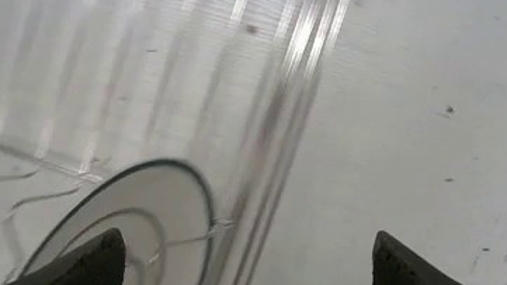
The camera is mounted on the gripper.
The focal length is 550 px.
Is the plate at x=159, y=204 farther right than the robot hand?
No.
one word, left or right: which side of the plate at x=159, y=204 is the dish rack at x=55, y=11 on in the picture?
Left.
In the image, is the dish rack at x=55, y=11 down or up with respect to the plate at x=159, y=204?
Up.
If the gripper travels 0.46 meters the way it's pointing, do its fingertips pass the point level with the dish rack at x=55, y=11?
Yes.
